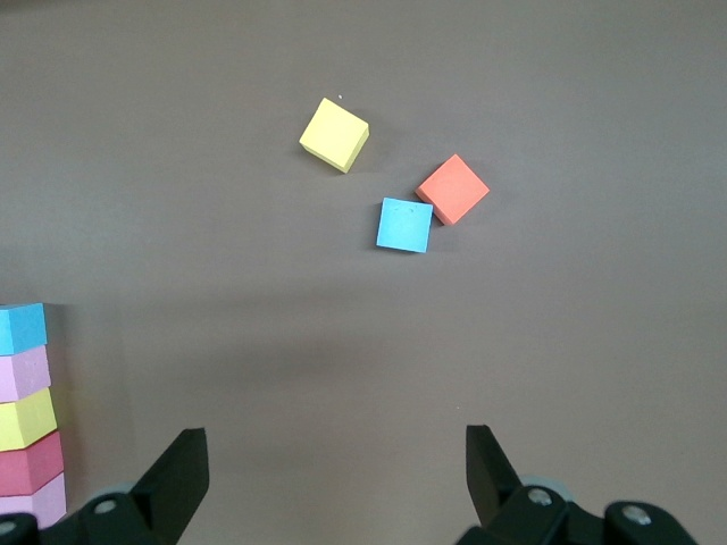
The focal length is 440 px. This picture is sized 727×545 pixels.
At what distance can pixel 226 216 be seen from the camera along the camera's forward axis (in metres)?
0.59

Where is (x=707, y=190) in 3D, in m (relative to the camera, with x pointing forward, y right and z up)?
(0.575, 0.451, 0.111)

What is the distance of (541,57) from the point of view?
1.855 feet

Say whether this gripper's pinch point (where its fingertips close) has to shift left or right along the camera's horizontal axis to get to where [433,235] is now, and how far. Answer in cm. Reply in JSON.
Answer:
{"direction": "right", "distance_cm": 10.1}

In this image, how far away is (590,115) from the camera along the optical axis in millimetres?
571

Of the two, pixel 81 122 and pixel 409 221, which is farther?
pixel 81 122

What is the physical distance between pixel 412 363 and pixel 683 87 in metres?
0.51

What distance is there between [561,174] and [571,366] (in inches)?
10.26

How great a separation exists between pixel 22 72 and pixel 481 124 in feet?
2.02

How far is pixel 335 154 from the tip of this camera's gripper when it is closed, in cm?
41.4

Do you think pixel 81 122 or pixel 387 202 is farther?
pixel 81 122

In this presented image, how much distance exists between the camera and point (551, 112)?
57.2cm

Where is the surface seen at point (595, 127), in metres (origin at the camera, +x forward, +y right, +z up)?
(0.572, 0.301, 0.192)

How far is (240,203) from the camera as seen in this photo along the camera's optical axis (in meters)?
0.59

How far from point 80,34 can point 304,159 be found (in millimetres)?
340

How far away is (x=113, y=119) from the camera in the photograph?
0.58 meters

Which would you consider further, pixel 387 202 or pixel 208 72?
pixel 208 72

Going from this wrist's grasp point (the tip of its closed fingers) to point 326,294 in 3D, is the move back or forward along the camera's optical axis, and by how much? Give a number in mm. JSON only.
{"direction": "forward", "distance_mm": 436}

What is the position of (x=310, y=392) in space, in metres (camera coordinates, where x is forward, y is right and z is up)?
(0.612, -0.077, -0.164)

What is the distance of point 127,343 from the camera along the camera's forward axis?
0.61m

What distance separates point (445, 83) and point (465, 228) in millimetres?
191

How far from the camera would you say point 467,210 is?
52.7cm

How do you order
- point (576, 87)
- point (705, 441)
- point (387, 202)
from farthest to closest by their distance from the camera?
1. point (705, 441)
2. point (576, 87)
3. point (387, 202)

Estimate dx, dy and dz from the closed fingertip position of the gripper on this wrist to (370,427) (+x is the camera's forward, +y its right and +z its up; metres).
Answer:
(0.450, 0.017, -0.155)

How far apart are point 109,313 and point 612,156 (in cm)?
71.6

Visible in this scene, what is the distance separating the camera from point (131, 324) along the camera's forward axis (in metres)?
0.61

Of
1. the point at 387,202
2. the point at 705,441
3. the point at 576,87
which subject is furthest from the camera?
the point at 705,441
